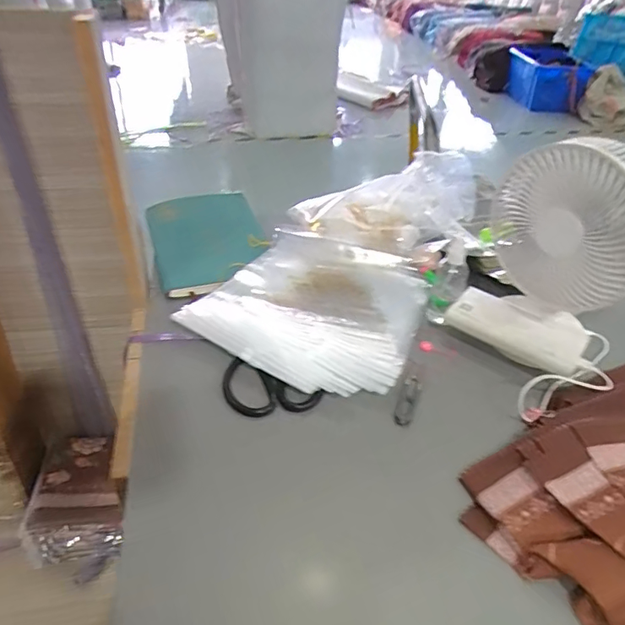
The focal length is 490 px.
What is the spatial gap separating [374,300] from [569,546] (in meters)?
0.36

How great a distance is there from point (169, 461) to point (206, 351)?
0.510 ft

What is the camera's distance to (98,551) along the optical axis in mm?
808

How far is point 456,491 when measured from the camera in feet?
1.58

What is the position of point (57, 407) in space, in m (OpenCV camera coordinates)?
(-0.454, 0.169, 0.866)

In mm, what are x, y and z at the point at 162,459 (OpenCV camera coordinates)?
(-154, 151, 501)

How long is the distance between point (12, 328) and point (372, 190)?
2.000ft

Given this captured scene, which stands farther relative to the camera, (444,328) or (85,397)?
(85,397)

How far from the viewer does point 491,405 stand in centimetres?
57.7

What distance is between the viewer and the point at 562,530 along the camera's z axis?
43.4 centimetres

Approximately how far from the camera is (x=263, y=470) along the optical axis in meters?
0.51

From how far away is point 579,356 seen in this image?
58.1cm

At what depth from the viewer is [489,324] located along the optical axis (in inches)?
24.57

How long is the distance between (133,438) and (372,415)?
259 millimetres

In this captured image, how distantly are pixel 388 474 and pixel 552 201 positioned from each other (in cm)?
34.4

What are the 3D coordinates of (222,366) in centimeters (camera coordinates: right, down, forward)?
(-11.0, 6.6, 59.6)

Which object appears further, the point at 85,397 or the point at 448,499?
the point at 85,397

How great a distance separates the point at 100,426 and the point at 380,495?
629mm

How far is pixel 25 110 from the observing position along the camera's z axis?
0.55m

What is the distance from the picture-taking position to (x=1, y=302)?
2.307 ft

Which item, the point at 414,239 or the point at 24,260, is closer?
the point at 24,260

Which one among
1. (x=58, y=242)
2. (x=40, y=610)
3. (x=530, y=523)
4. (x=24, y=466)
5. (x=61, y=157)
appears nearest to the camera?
(x=530, y=523)

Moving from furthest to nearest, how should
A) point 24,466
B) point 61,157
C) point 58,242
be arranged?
point 24,466
point 58,242
point 61,157
